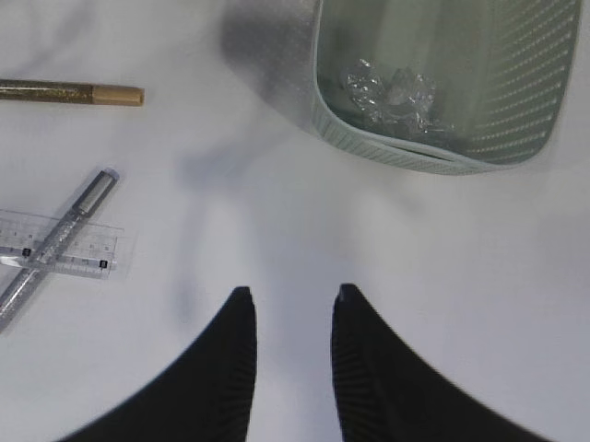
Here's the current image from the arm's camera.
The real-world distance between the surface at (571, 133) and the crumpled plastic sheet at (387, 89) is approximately 16.1 cm.
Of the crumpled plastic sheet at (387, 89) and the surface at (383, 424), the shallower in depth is the surface at (383, 424).
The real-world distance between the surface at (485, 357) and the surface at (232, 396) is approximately 30.5 cm.
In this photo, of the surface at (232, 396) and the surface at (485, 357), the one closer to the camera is the surface at (232, 396).
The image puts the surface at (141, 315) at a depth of 31.5 cm.
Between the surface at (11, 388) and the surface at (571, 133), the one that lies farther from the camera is the surface at (571, 133).
